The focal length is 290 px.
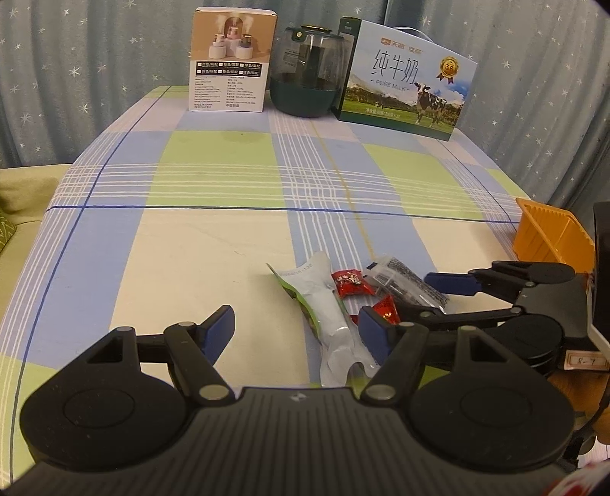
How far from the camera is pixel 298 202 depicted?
307 mm

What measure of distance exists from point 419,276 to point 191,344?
9.35 inches

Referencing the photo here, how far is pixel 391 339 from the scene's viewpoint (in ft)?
0.323

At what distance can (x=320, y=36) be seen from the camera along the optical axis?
37.9 centimetres

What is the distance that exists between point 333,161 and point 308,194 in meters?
0.089

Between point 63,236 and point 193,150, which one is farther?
point 193,150

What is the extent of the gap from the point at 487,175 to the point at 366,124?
0.892 ft

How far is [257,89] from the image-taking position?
1.445ft

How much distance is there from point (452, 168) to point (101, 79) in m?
0.862

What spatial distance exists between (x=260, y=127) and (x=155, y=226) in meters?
0.251

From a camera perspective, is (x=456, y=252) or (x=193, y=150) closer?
(x=456, y=252)

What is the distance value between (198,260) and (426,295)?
196 mm

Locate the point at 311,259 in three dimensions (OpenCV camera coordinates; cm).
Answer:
(1.2, 1.5, 24.5)

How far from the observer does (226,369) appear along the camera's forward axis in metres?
0.174

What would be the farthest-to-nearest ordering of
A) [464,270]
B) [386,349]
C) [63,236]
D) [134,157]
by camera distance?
[134,157], [464,270], [63,236], [386,349]

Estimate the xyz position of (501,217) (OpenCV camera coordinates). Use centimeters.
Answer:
(33.3, -3.9, 37.7)

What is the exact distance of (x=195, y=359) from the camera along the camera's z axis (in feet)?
0.241

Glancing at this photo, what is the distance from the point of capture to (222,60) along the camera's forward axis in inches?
15.31

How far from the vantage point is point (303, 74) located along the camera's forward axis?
428 millimetres

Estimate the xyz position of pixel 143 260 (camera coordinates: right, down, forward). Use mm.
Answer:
(-132, 17, 220)

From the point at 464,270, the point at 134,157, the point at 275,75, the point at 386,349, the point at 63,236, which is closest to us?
the point at 386,349

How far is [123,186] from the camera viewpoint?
27.9cm

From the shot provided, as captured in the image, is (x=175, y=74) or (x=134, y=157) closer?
(x=134, y=157)
